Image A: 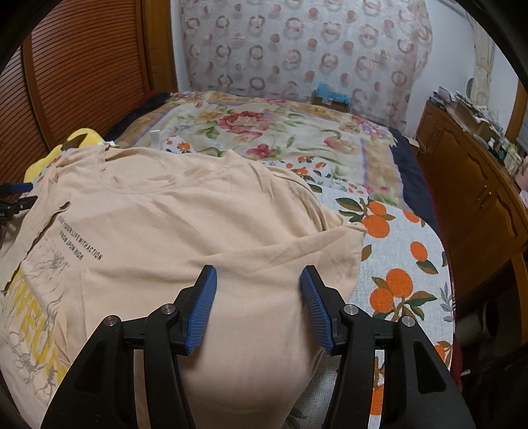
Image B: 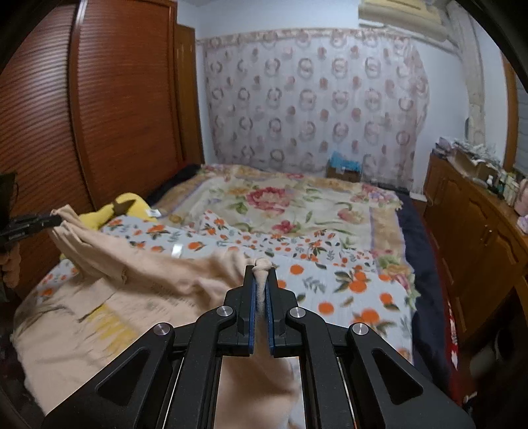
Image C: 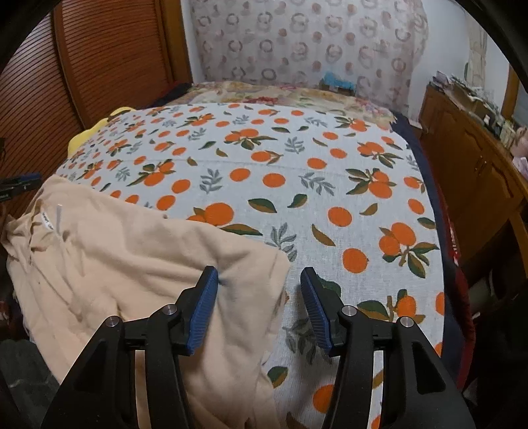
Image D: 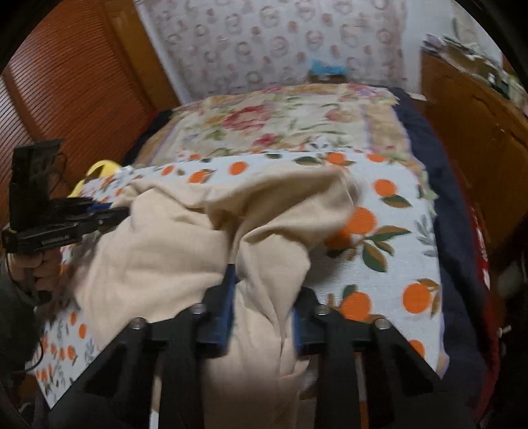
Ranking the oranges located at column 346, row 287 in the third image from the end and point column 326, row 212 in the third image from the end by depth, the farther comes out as point column 326, row 212 in the third image from the end.
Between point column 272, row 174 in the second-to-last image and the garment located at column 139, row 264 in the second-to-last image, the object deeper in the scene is point column 272, row 174 in the second-to-last image.
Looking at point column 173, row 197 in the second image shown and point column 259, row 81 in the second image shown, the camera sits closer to point column 173, row 197 in the second image shown.
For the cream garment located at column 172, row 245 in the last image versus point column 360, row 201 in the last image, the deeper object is point column 360, row 201 in the last image.
